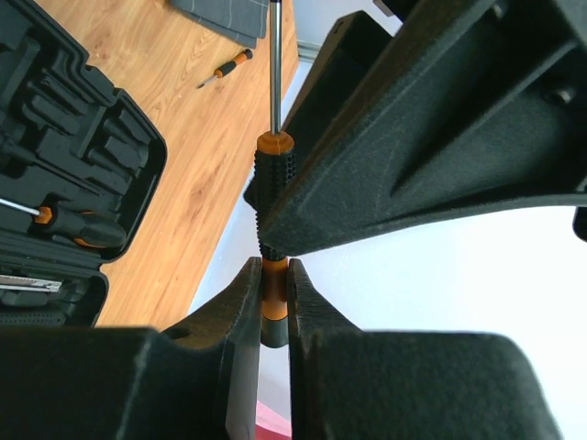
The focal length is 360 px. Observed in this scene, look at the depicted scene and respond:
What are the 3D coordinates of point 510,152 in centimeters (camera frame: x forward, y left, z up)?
(9.5, -5.9, 1.7)

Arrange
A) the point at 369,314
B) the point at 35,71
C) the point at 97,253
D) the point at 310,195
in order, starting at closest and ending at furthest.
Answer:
the point at 310,195, the point at 35,71, the point at 97,253, the point at 369,314

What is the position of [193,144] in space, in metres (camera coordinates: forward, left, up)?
(0.504, 0.137, 0.103)

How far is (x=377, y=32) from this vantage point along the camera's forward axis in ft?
0.407

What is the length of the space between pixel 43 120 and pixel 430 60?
0.279 m

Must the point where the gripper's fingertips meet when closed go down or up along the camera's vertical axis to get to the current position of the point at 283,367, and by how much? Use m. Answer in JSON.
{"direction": "down", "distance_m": 0.242}

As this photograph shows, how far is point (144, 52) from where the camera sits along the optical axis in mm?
359

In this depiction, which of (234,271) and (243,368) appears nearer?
(243,368)

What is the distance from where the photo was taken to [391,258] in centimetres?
66.9

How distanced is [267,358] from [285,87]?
1.879 ft

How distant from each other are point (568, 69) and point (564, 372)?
0.685 m

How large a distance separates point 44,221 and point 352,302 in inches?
19.85

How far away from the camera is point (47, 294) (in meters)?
0.305

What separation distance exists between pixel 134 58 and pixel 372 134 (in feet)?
1.133

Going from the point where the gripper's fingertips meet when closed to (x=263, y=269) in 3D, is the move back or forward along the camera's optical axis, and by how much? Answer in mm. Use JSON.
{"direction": "back", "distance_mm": 21}

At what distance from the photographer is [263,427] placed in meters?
0.462

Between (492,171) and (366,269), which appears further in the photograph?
(366,269)

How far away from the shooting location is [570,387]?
56.4cm

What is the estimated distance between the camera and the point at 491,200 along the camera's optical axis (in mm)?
98

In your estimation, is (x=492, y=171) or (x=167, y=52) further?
(x=167, y=52)

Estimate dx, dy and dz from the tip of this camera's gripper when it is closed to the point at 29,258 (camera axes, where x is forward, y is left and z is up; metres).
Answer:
(0.119, 0.192, -0.011)

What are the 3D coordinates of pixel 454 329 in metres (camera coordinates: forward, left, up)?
(0.612, -0.283, -0.194)

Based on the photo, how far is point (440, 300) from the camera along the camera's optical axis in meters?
0.632

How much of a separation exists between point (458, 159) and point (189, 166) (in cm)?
46.3

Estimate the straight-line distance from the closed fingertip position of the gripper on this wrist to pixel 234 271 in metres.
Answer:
0.559

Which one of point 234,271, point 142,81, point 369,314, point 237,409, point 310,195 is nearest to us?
point 237,409

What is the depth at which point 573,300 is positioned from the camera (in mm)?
608
